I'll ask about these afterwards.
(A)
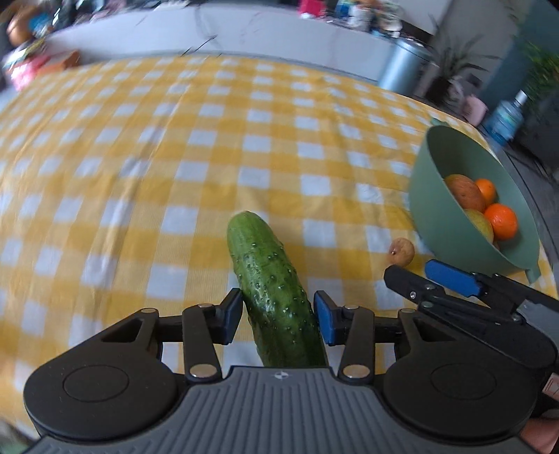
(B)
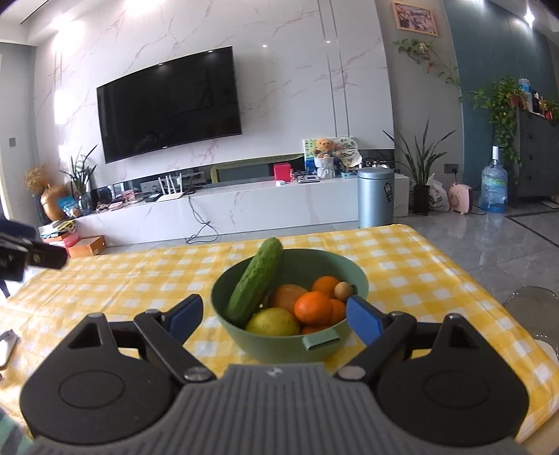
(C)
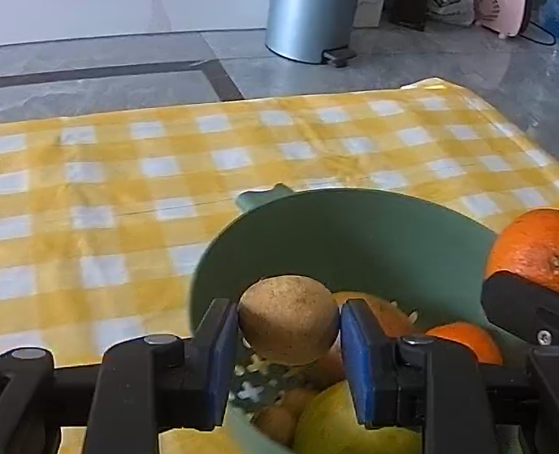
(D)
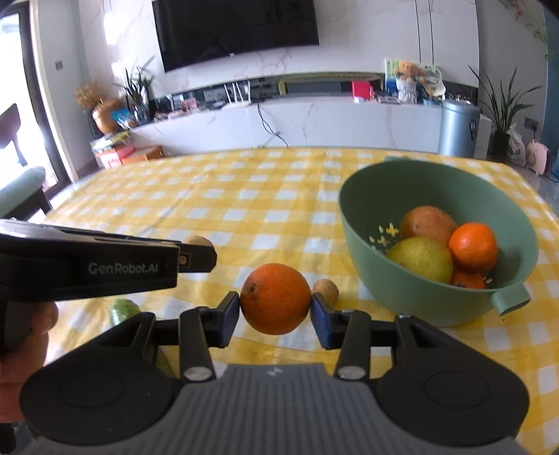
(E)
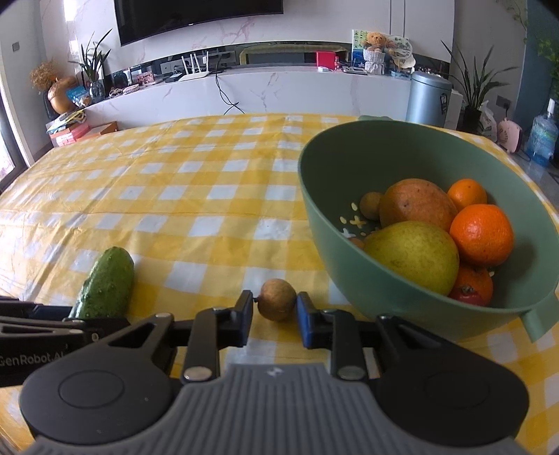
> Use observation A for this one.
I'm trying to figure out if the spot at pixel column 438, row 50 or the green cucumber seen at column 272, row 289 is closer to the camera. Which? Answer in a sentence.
That would be the green cucumber seen at column 272, row 289.
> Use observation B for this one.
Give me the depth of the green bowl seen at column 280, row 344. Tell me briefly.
Depth: 24.0 cm.
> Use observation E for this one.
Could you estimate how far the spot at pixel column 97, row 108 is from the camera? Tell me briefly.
Approximately 155.4 cm.
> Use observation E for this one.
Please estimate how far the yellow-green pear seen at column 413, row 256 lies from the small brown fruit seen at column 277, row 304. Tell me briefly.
Close to 7.8 cm.
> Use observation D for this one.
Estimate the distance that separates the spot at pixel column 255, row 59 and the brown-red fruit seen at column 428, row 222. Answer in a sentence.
My estimate is 190.3 cm.
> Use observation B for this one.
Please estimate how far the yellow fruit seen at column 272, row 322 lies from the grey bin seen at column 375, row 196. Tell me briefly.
Just about 146.2 cm.
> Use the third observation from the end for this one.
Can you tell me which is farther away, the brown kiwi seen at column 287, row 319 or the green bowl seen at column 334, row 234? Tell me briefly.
The green bowl, by depth.
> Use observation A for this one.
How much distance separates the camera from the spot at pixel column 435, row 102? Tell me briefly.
Somewhere near 158.0 cm.
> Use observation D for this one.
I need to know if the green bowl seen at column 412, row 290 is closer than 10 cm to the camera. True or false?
false
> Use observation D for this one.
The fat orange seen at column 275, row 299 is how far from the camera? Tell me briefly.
Somewhere near 12.7 cm.
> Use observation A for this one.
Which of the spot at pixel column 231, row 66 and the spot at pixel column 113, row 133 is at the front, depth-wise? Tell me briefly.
Closer: the spot at pixel column 113, row 133
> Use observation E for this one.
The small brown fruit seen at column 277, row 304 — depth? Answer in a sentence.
The depth is 14.1 cm.
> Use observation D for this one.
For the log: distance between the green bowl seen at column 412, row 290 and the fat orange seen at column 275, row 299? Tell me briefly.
Straight line: 9.2 cm.
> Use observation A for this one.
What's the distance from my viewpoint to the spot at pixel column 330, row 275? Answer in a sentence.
It's 21.6 cm away.
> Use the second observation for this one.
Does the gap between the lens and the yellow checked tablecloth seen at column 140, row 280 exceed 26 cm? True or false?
true
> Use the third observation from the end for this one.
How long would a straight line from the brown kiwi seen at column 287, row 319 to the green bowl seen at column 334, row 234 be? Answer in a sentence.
That's roughly 22.1 cm.
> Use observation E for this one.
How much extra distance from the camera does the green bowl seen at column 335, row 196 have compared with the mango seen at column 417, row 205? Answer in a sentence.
The green bowl seen at column 335, row 196 is farther by 5.1 cm.
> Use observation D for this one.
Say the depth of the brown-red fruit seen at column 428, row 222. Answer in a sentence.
It's roughly 21.7 cm from the lens.
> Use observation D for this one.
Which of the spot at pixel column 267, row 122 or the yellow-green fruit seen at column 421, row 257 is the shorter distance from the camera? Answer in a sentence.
That's the yellow-green fruit seen at column 421, row 257.
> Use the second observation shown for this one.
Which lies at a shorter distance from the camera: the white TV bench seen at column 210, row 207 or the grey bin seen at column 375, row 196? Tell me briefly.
The grey bin.
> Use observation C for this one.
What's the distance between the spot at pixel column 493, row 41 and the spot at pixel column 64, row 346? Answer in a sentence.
It's about 208.0 cm.
